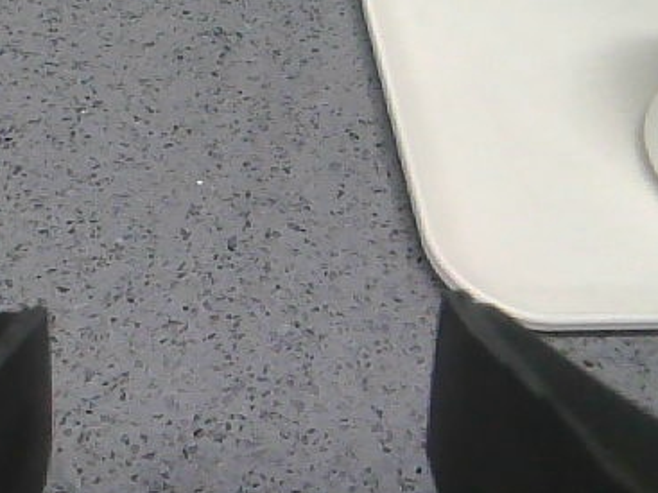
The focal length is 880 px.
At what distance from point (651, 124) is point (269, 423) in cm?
18.5

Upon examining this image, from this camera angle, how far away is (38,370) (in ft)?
0.354

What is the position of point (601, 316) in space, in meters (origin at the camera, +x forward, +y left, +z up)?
(0.287, -0.084, -0.021)

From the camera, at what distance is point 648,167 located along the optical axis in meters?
0.340

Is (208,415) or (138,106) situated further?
(138,106)

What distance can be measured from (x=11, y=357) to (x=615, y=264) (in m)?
0.249

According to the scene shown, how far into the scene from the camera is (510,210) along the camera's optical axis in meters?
0.314

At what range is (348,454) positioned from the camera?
0.832 feet

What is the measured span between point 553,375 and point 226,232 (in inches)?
7.77

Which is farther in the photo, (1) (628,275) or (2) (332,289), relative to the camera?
(1) (628,275)

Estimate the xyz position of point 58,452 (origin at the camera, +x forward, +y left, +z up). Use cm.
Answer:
(23.6, 7.2, -5.5)

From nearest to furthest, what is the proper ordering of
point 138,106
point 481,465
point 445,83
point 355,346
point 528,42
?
point 481,465, point 355,346, point 138,106, point 445,83, point 528,42

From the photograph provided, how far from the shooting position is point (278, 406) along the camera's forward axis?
0.257 metres

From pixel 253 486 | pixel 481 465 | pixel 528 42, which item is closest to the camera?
pixel 481 465

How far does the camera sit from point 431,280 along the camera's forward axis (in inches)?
11.48

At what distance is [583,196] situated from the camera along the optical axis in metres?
0.325

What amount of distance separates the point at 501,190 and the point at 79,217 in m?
0.147

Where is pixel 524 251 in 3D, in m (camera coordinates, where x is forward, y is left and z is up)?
(0.305, -0.065, -0.001)

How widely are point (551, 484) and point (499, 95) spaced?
0.272 meters

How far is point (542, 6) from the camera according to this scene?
0.382 m

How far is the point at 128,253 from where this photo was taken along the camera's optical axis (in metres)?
0.274

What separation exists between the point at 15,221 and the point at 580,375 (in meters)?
0.215

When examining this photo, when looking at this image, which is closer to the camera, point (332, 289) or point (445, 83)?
point (332, 289)
